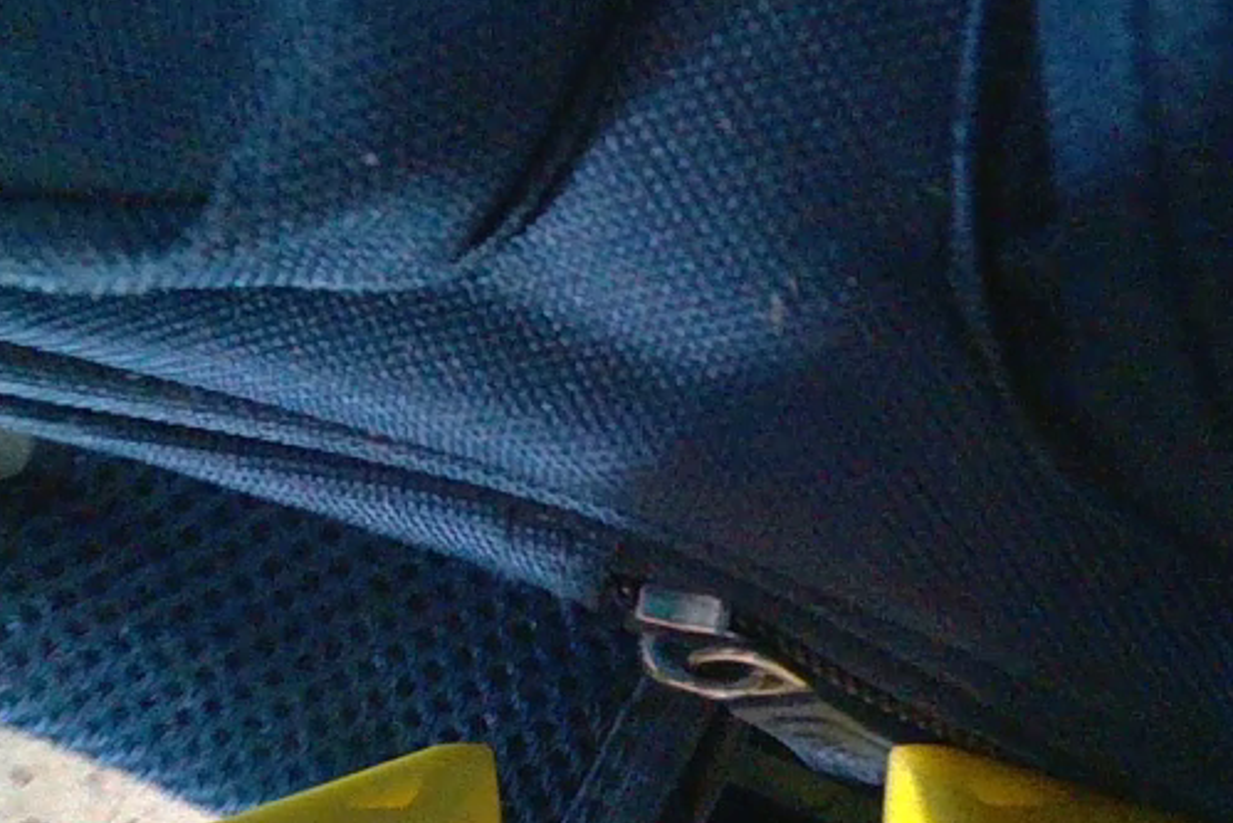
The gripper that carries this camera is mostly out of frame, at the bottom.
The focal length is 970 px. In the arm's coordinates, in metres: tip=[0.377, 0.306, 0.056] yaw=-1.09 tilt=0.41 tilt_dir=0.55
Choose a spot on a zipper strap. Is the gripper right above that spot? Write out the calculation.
Zipper strap: at (814, 722)
Spot straight below the gripper: (693, 786)
Gap right in the image ≈ 0.011 m
Gap up in the image ≈ 0.010 m
Image right, in the arm's axes = (cos(yaw), sin(yaw)) = (cos(-1.09), sin(-1.09)) = (0.462, -0.887)
Image up, in the arm's axes = (-sin(yaw), cos(yaw)) = (0.887, 0.462)
Move = gap right · image right + gap up · image up = 0.011 · (0.462, -0.887) + 0.010 · (0.887, 0.462) = (0.014, -0.005) m
New position = tip + move = (0.377, 0.306) + (0.014, -0.005) = (0.391, 0.301) m
Distance to move = √(0.014² + (-0.005)²) = 0.015 m
Lined up (within 0.02 m)? 0.015 < 0.02, so yes
